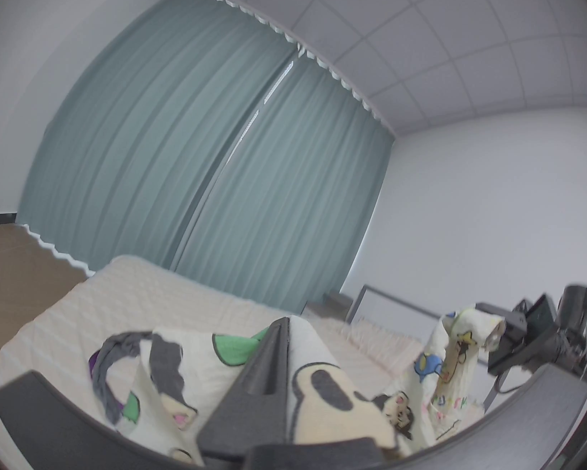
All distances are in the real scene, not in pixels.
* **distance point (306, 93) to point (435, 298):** 2.18 m
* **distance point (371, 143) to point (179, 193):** 2.16 m
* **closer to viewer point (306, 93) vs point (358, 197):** point (306, 93)
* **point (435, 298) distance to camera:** 1.20 m
